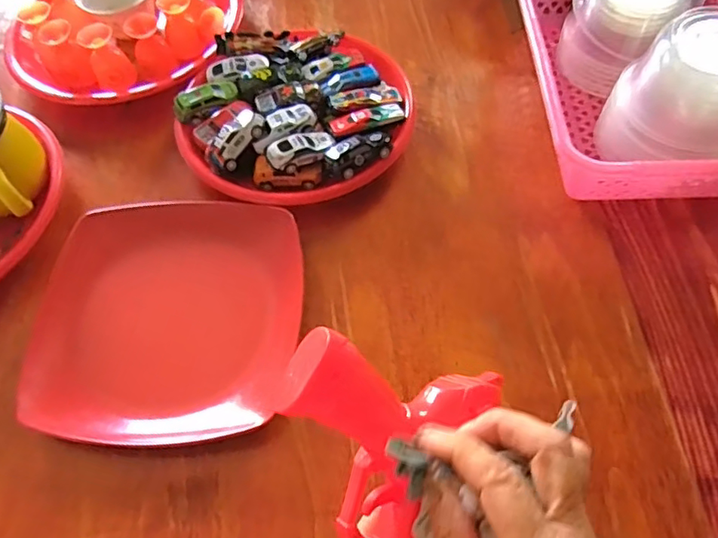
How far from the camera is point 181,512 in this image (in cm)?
38.7

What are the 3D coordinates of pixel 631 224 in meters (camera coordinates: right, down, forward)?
(0.239, -0.039, 0.491)

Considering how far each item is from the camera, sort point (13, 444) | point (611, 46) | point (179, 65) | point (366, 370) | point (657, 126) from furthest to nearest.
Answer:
point (179, 65) > point (611, 46) > point (657, 126) > point (13, 444) > point (366, 370)

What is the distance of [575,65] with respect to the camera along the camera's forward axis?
0.57 m

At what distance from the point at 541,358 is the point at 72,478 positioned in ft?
1.17

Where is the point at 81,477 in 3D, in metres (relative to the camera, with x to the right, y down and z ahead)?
(-0.199, 0.150, 0.402)

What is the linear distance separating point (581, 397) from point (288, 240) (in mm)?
260

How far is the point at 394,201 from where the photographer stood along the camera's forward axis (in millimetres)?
516

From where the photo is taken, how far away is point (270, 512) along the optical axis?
1.251ft

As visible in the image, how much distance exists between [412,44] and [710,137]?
1.038 ft

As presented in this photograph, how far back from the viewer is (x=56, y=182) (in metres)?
0.51

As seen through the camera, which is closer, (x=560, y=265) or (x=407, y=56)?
(x=560, y=265)

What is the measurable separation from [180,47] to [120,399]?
39.0cm

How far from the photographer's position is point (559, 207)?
0.50 metres

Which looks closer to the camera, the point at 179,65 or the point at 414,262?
the point at 414,262

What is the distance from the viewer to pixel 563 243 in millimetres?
482

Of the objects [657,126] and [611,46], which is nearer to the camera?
[657,126]

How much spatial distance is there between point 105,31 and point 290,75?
0.20 metres

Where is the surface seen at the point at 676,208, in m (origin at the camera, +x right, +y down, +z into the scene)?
(0.281, -0.054, 0.496)

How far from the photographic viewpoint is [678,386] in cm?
41.6

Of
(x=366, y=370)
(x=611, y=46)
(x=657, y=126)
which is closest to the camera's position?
(x=366, y=370)

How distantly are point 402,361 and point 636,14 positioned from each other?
395 mm

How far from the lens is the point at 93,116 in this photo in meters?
0.59
